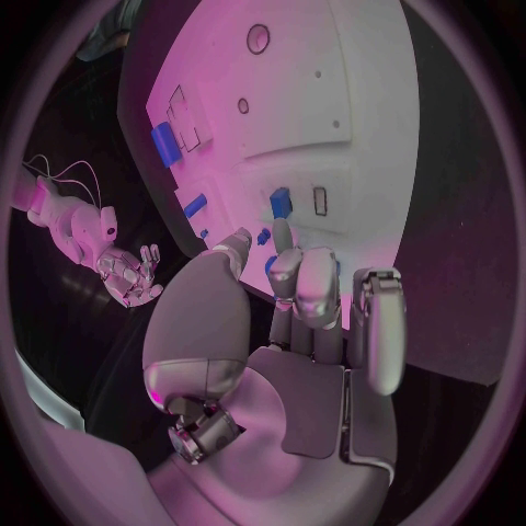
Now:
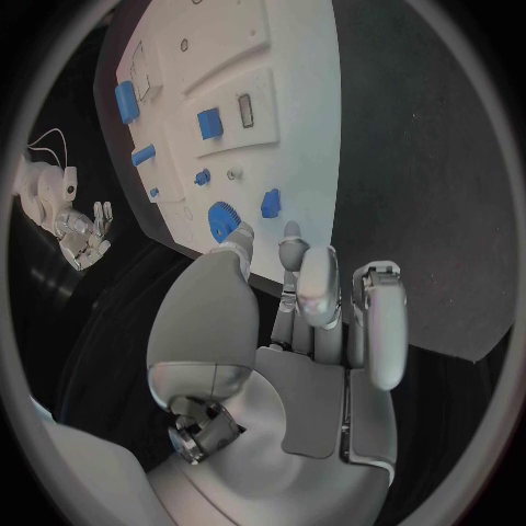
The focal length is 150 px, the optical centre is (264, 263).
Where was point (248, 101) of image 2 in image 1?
[323, 194]
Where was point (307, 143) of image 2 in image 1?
[372, 238]
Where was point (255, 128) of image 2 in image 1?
[328, 218]
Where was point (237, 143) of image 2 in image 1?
[306, 223]
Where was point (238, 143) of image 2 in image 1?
[308, 224]
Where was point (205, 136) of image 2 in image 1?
[277, 215]
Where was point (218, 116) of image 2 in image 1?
[288, 196]
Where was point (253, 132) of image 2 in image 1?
[325, 220]
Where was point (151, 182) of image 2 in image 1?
[201, 225]
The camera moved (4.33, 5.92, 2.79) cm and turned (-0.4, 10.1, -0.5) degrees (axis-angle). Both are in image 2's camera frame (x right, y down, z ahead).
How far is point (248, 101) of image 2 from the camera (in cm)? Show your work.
In image 1: (323, 194)
Lens distortion: too large to triangulate
Estimated depth ≈ 9.6 cm
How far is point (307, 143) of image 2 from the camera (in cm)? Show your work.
In image 1: (372, 238)
Lens distortion: too large to triangulate
Estimated depth ≈ 10.3 cm
